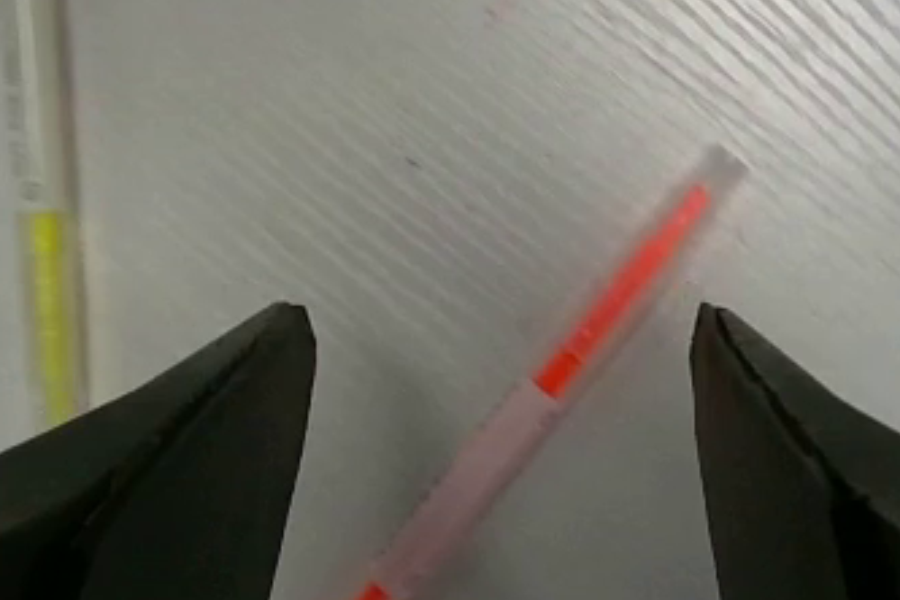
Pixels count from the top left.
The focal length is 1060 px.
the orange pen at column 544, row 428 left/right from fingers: 6 millimetres to the right
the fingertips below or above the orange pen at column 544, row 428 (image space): above
